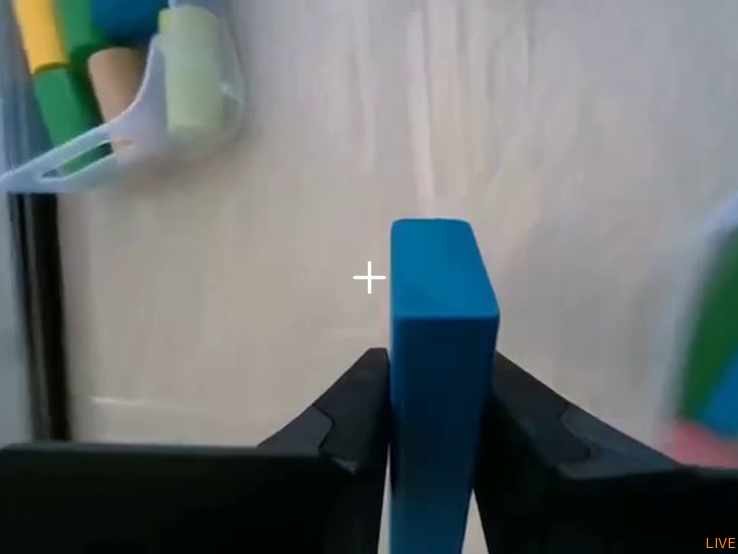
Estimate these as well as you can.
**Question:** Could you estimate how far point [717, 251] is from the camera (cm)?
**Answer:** 19.8

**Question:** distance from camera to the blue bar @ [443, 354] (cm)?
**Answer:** 7.2

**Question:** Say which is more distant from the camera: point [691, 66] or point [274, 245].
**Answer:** point [274, 245]

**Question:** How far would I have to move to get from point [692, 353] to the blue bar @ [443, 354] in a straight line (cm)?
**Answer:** 17.4

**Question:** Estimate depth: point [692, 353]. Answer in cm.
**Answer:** 19.9

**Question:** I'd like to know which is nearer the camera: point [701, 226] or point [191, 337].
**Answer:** point [701, 226]

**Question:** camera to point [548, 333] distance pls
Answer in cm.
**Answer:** 22.3

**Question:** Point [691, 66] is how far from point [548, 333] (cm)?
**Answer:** 12.1

